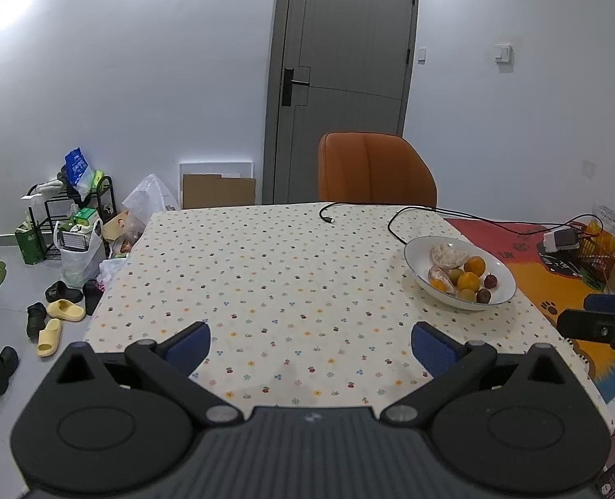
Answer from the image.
(1) For the spot at pixel [368, 0] and the spot at pixel [245, 224], whose distance to the camera is larger?
Solution: the spot at pixel [368, 0]
(2) ok so the spot at pixel [129, 149] and the spot at pixel [183, 288], which one is further away from the camera in this shot
Solution: the spot at pixel [129, 149]
(3) Depth reading at the spot at pixel [81, 107]? Round it.
Solution: 1.4 m
(4) Which one is farther, camera-wise: the spot at pixel [452, 451] or the spot at pixel [374, 87]?
Solution: the spot at pixel [374, 87]
(5) Q: distance between the spot at pixel [245, 224] and the spot at pixel [129, 149]? Round it.
Solution: 1.5 m
